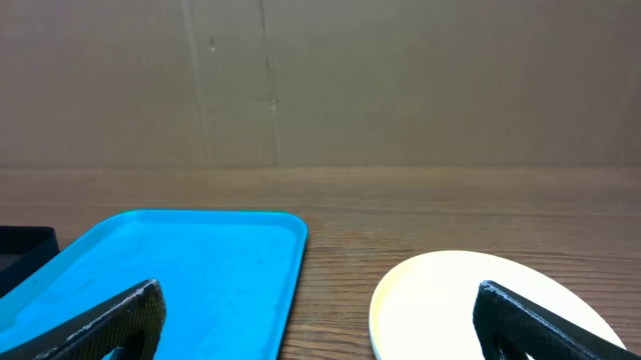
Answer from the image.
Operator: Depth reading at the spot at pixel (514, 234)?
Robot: 407 mm
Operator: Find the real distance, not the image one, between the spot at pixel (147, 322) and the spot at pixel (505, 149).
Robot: 630 mm
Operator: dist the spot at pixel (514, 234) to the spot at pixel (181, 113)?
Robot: 598 mm
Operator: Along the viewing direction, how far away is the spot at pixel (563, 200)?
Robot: 471 mm
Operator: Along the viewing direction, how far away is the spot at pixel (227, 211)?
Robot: 468 mm
